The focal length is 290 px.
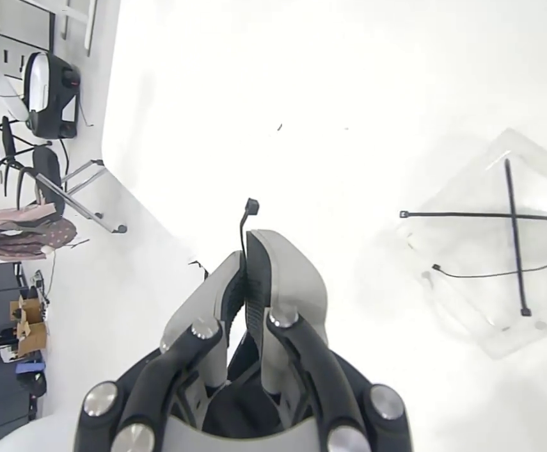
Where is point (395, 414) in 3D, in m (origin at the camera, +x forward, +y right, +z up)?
(0.066, 0.028, -0.044)

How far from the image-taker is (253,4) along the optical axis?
1.106 ft

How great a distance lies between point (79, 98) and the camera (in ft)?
7.783

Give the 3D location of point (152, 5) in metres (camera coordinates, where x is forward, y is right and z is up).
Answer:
(0.467, -0.197, 0.350)

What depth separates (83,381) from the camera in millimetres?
2657

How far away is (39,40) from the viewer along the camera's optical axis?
2.459 m

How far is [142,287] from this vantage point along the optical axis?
1839 millimetres

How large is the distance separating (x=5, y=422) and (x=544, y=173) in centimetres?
527.0

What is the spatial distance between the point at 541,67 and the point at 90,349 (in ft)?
10.864

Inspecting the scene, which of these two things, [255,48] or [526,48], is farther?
[255,48]

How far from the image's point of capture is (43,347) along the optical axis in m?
3.537

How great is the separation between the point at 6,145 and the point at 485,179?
3.834m

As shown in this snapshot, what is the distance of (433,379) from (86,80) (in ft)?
9.656

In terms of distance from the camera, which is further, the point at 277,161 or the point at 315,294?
the point at 277,161

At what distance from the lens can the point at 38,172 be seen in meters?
1.671

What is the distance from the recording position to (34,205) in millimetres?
1614

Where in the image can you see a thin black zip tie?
[253,207]

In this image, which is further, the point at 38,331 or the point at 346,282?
the point at 38,331
